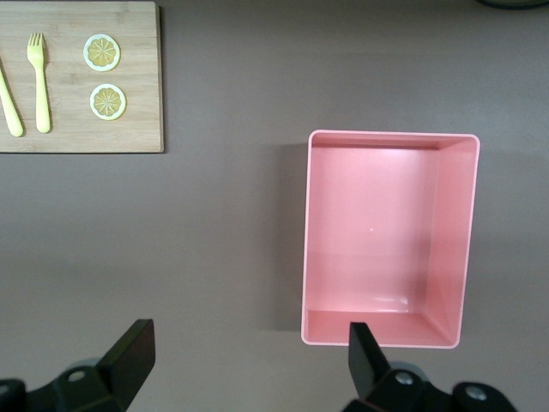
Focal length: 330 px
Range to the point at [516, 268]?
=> 58.6 cm.
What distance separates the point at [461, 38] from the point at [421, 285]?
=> 42.3 cm.
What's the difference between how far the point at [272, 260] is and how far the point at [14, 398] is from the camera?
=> 49.7 cm.
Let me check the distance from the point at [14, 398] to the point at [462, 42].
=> 67.0 cm.
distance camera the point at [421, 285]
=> 59.3 cm.
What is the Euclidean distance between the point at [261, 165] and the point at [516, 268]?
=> 48.9 cm.
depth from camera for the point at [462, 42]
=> 54.0 cm.
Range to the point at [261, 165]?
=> 57.2 cm.
